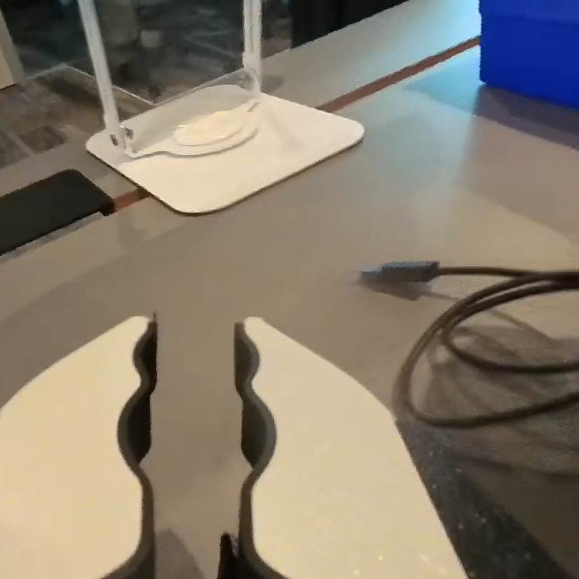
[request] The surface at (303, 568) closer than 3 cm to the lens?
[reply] no
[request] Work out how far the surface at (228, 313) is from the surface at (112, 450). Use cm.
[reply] 22.8 cm
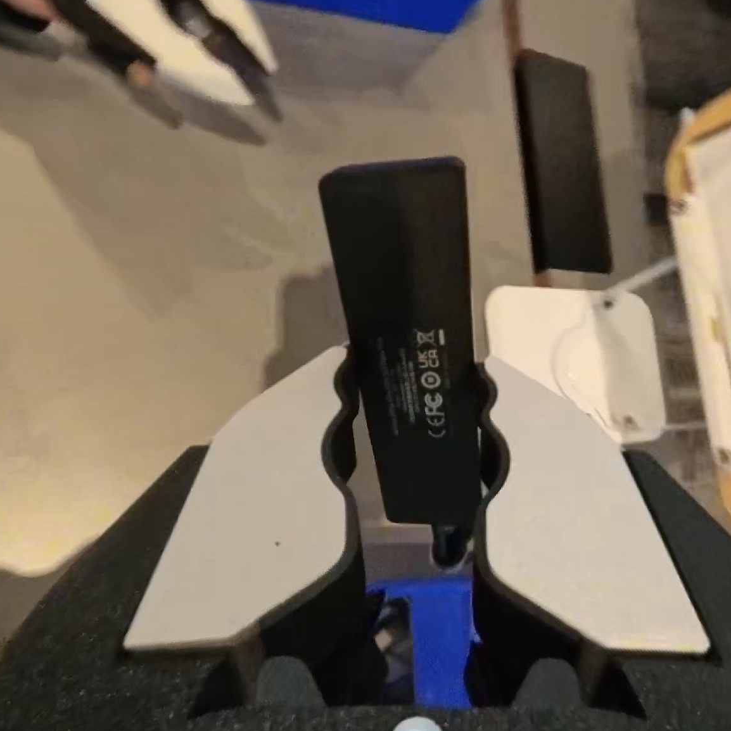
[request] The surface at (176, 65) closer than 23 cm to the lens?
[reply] no
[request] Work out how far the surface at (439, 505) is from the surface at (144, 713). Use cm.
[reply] 10.1 cm
